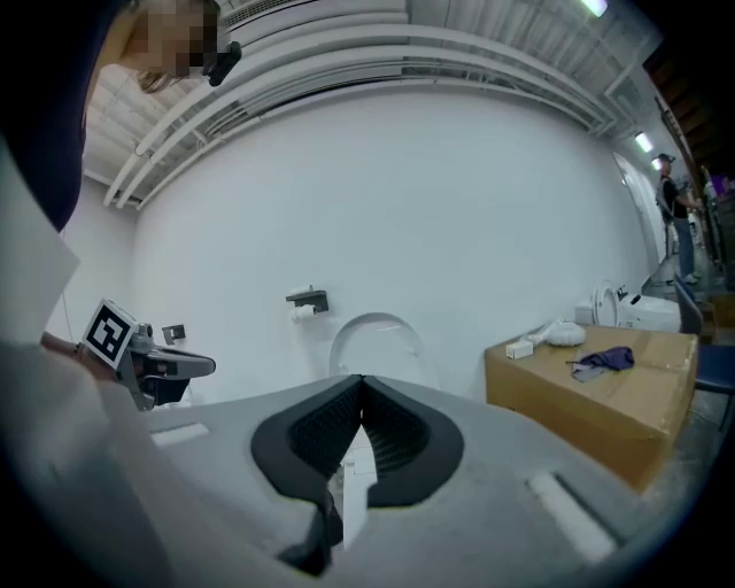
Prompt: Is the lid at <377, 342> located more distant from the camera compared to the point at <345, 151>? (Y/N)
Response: N

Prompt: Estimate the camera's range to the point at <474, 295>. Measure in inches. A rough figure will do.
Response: about 30 in

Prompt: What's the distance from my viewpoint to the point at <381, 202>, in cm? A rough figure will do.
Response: about 82 cm

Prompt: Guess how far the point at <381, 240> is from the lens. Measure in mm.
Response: about 814 mm

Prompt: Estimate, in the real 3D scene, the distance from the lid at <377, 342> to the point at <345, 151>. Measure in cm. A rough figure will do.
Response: about 106 cm

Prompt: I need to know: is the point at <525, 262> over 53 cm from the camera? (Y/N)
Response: Y

